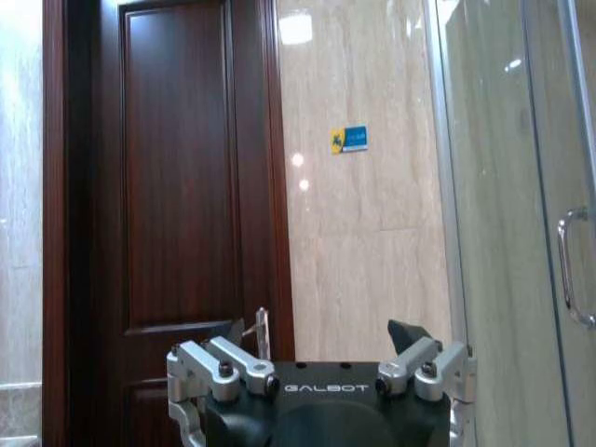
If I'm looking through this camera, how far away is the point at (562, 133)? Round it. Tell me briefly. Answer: 55 cm, roughly.
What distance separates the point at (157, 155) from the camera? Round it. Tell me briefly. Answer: Maybe 114 cm.
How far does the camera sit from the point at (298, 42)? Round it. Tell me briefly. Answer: Roughly 104 cm from the viewpoint.
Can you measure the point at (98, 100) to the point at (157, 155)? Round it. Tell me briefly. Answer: That's roughly 29 cm.
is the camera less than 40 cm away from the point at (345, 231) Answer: nope
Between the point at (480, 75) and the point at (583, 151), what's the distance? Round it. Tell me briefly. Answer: 40 cm
